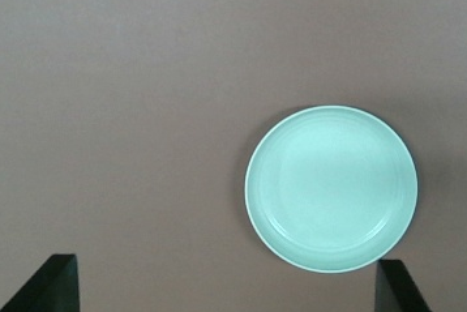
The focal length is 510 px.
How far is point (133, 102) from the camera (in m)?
0.604
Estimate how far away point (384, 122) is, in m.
0.573
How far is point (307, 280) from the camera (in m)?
0.623
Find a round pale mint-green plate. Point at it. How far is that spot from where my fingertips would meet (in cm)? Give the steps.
Where the fingertips would meet: at (228, 284), depth ≈ 16.4 cm
Round pale mint-green plate: at (331, 179), depth ≈ 60.5 cm
Ahead = object depth − fingertip depth = 60.5 − 16.4 = 44.1 cm
Right of the fingertips ≈ 9.7 cm
Down from the fingertips ≈ 4.1 cm
Distance = √(ahead² + right² + down²) = √(44.1² + 9.7² + 4.1²) = 45.3 cm
